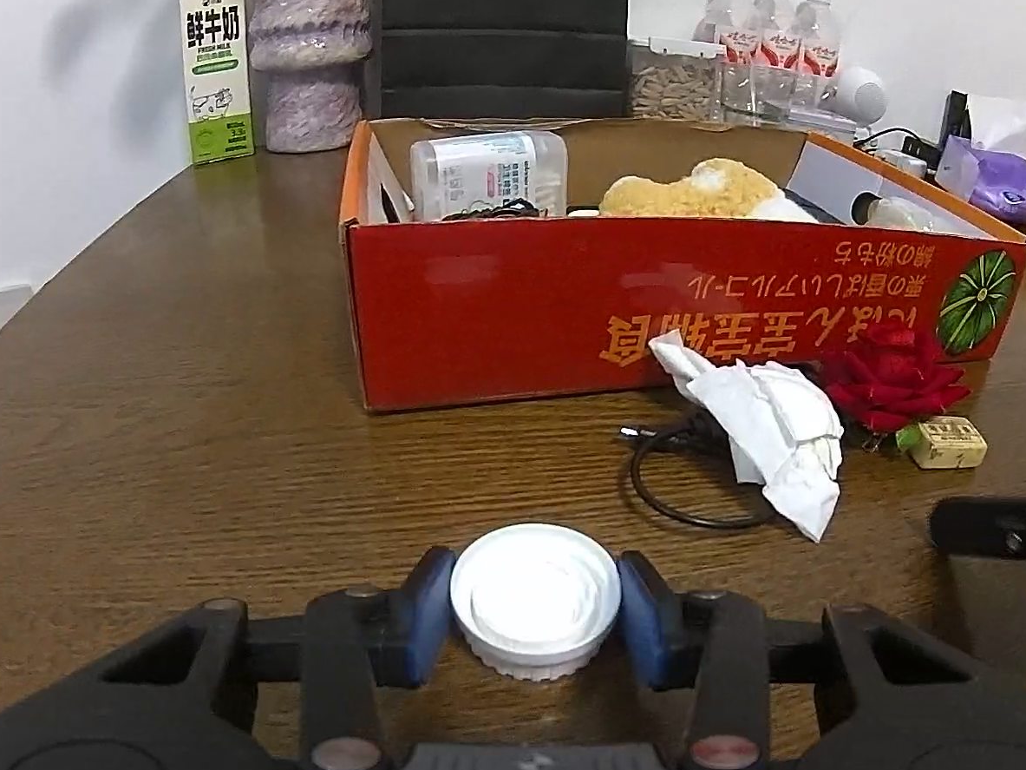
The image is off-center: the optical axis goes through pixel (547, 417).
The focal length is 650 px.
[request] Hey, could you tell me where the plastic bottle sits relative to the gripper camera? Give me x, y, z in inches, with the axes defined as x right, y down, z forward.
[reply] (-1.1, -5.0, 13.3)
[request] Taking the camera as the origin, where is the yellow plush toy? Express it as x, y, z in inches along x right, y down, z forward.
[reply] (2.9, -4.4, 12.3)
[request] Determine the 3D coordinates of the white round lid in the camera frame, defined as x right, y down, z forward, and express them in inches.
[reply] (0.0, 1.7, 5.6)
